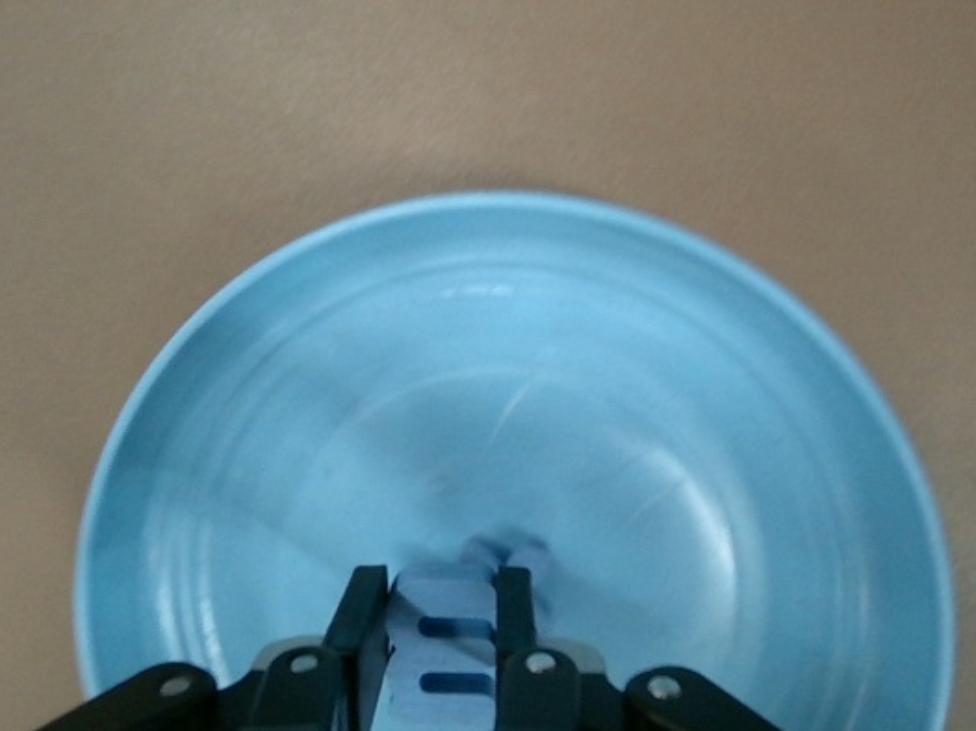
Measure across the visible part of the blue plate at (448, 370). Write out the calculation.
True span ≈ 18.3 cm
Edge pixels: (121, 416), (939, 526)
Span in the image = sqrt((939 - 121)^2 + (526 - 416)^2) = 825 px
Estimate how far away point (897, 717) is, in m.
0.163
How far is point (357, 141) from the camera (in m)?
0.181
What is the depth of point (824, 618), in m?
0.171
